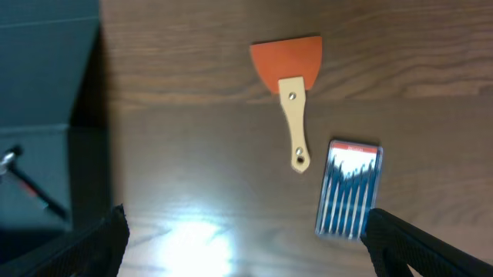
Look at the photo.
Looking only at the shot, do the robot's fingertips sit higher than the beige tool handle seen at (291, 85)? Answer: no
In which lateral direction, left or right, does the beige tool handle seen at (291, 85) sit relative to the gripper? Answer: right
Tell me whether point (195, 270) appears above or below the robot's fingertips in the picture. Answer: below
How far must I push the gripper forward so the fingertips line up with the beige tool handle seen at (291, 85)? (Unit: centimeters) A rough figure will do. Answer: 26
